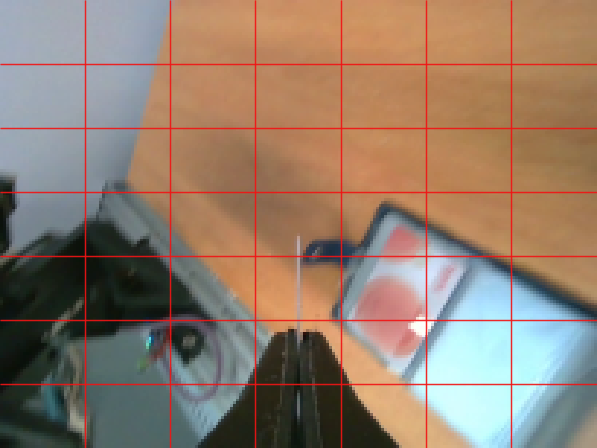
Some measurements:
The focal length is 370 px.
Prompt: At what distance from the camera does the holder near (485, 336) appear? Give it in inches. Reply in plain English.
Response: 8.2 inches from the camera.

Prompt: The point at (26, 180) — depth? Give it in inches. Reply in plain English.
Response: 23.5 inches from the camera.

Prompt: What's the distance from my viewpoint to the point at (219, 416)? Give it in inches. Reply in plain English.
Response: Roughly 15.4 inches.

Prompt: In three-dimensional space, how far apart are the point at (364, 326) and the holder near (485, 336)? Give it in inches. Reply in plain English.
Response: Straight line: 3.3 inches.

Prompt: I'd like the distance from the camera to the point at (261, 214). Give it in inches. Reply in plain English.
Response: The depth is 14.6 inches.

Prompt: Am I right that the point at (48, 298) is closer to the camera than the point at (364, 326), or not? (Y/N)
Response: Y

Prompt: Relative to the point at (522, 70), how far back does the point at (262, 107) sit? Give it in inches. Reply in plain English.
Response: 6.5 inches behind.

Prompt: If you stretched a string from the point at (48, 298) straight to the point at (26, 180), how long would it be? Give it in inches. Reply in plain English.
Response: That's roughly 19.2 inches.

